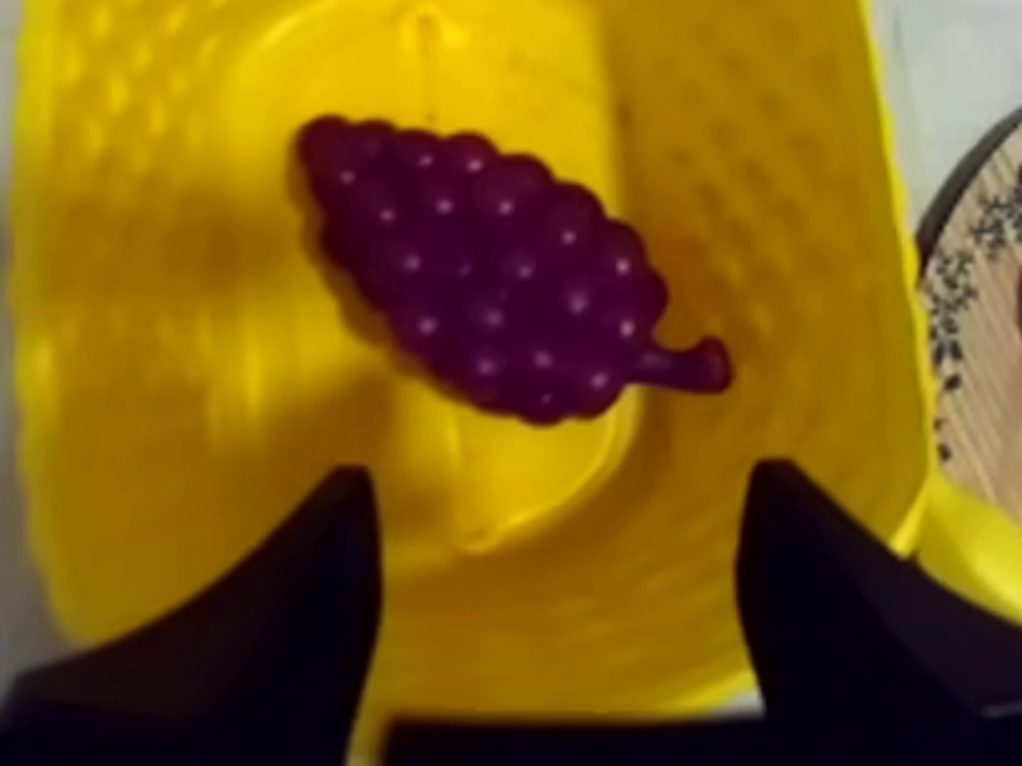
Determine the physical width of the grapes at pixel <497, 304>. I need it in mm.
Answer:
About 66mm.
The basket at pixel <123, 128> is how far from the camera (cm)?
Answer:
About 23.1cm.
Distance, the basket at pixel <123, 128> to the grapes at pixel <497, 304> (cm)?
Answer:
About 10.8cm.
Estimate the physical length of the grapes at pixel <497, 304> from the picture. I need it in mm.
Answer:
About 117mm.
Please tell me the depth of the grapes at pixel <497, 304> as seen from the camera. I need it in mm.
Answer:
About 251mm.
